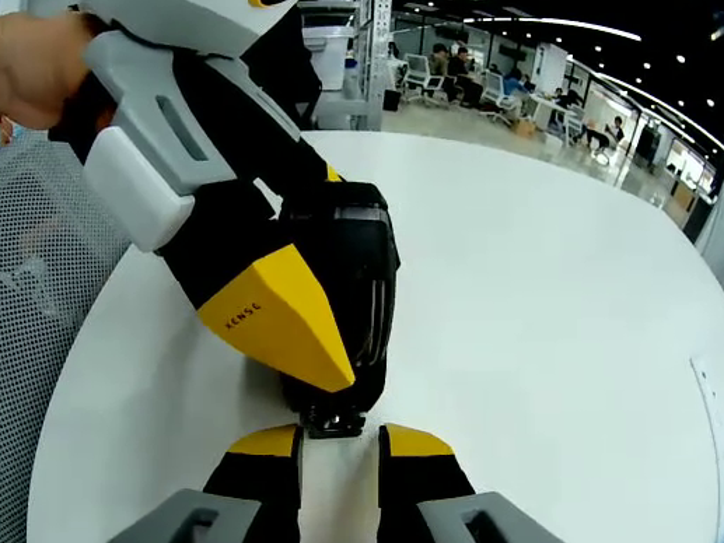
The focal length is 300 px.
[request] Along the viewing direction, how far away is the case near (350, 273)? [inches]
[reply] approx. 3.9 in
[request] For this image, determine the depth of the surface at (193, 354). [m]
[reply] approx. 0.148 m
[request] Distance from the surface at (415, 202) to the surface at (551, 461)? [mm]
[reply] approx. 243 mm
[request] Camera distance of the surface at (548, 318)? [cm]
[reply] approx. 18.8 cm
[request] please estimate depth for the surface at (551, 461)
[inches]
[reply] approx. 4.5 in
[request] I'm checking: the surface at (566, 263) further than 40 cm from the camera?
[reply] no
